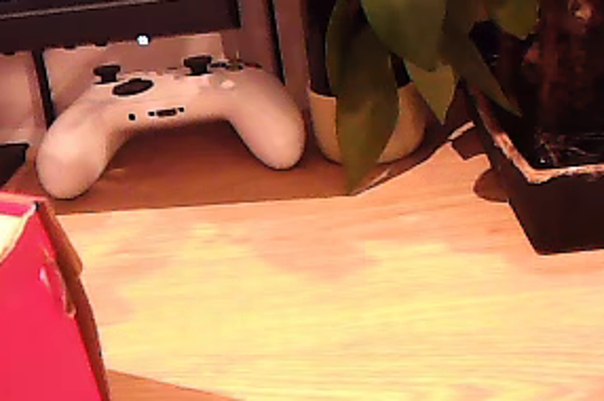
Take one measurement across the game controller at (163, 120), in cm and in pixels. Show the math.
Actual size ≈ 15.0 cm
Opposite edges: (43, 137), (294, 102)
Apparent size = √((294 − 43)² + (137 − 102)²) = 253 px
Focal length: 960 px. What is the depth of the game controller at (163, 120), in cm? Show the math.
Distance = focal length × actual size / apparent size = 960 × 15.0 / 253 = 56.9 cm
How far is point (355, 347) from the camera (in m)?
0.396
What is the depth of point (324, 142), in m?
0.550
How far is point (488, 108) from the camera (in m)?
0.474
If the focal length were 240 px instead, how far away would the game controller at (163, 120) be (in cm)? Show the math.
Distance = focal length × actual size / apparent size = 240 × 15.0 / 253 = 14.2 cm
